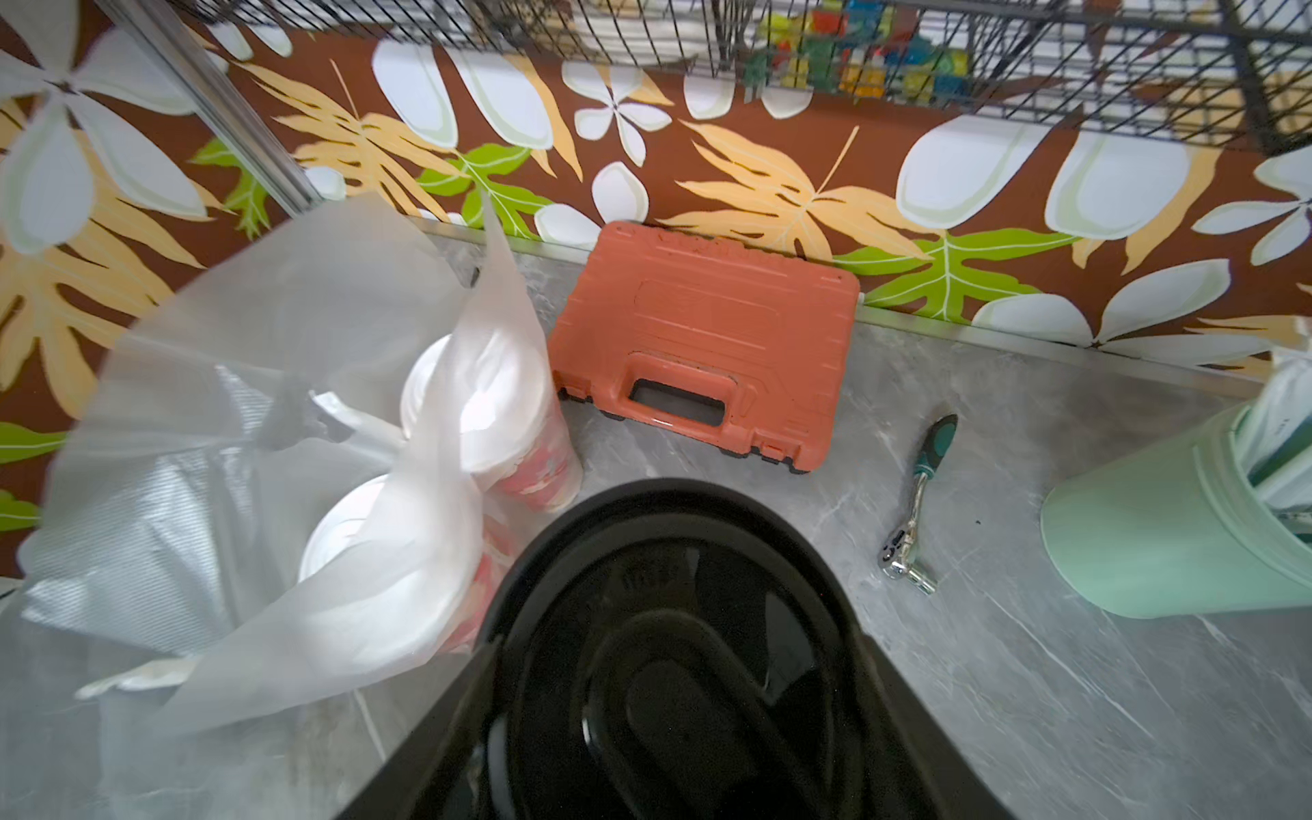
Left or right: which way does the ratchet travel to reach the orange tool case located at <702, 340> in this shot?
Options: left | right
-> left
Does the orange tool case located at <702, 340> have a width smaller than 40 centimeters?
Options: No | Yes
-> Yes
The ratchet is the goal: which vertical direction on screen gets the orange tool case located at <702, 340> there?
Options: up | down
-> down
